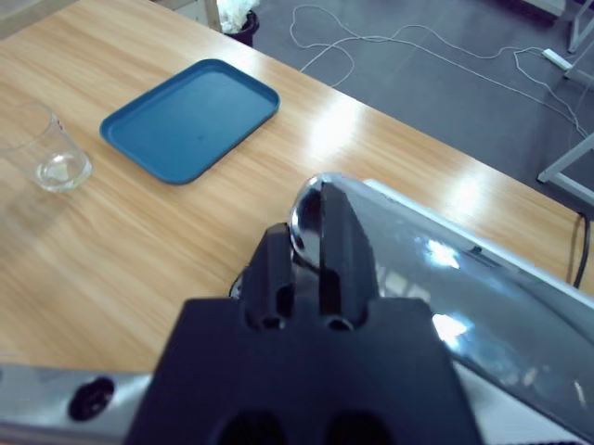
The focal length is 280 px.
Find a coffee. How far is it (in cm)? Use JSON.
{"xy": [58, 171], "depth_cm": 31.7}
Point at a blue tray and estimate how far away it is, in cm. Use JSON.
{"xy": [190, 120], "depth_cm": 41.1}
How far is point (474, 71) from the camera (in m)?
1.87
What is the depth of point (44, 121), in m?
0.34
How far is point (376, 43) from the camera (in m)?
1.90
